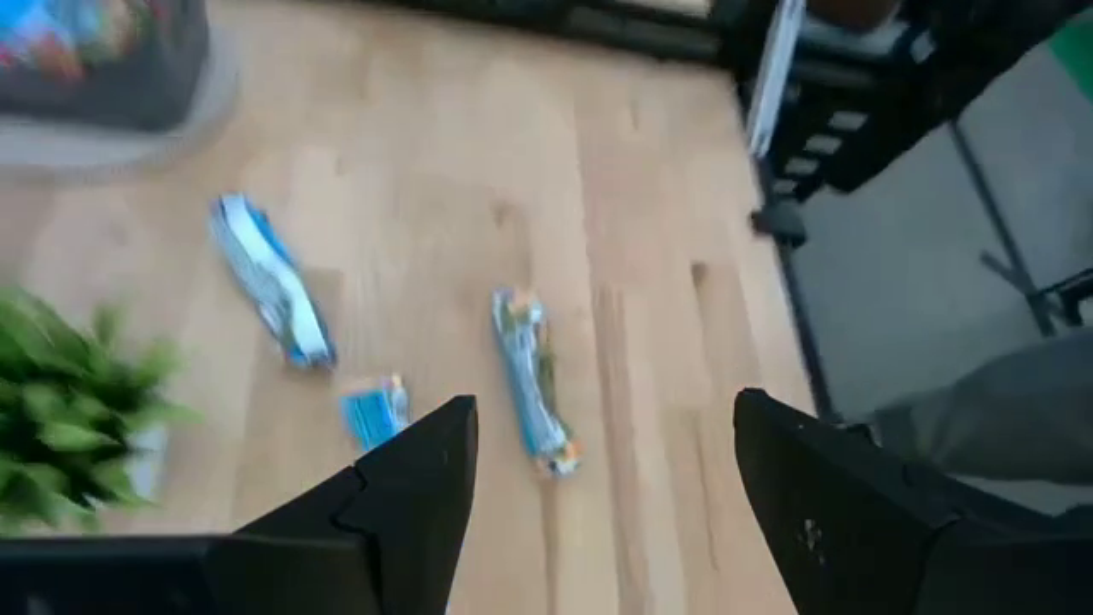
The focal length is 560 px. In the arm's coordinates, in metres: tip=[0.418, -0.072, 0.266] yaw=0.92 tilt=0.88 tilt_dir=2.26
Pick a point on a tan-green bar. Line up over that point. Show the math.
Tan-green bar: pixel (535, 380)
Where the gripper would land: (450, 548)
Gap right in the image ≈ 0.045 m
Gap up in the image ≈ 0.105 m
Image right, in the arm's axes = (cos(yaw), sin(yaw)) = (cos(0.92), sin(0.92)) = (0.606, 0.796)
Image up, in the arm's axes = (-sin(yaw), cos(yaw)) = (-0.796, 0.606)
Move = gap right × image right + gap up × image up = 0.045 × (0.606, 0.796) + 0.105 × (-0.796, 0.606) = (-0.056, 0.099) m
New position = tip + move = (0.418, -0.072) + (-0.056, 0.099) = (0.362, 0.027) m
Length of the move = √((-0.056)² + 0.099²) = 0.114 m
Lined up before the move (within 0.02 m)? 0.114 ≥ 0.02, so no
